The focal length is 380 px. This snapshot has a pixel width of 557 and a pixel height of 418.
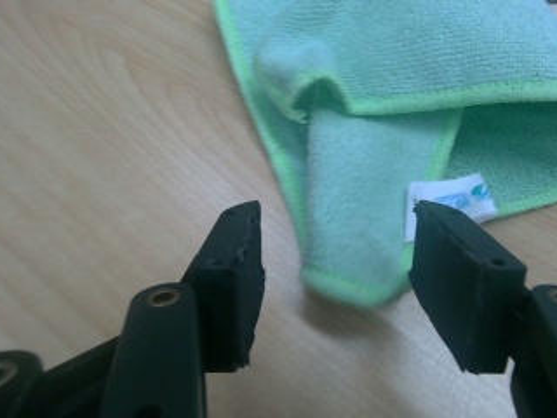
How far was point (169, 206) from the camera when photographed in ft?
0.535

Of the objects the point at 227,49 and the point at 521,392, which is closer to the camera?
the point at 521,392

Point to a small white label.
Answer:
[449, 199]

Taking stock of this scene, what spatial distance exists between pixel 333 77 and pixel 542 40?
2.94 inches

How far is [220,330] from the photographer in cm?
7.6

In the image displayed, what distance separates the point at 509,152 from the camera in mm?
152

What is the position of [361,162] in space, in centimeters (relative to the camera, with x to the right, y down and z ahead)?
(3.2, -1.8, 14.3)

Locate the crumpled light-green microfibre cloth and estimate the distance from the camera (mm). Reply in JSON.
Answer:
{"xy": [423, 79], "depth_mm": 139}

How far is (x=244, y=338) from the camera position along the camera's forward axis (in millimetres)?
79

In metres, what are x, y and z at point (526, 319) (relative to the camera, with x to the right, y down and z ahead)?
(0.045, 0.020, 0.065)

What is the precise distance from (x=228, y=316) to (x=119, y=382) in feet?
0.084

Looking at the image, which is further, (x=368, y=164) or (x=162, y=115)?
(x=162, y=115)

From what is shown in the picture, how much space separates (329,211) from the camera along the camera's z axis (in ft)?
0.450

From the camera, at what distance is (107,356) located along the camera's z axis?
0.067m

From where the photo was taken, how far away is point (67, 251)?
15.9 centimetres

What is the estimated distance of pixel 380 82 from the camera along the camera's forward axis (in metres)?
0.147

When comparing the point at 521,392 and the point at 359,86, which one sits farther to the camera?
the point at 359,86

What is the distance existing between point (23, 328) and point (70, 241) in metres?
0.035

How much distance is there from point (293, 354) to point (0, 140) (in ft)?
0.555
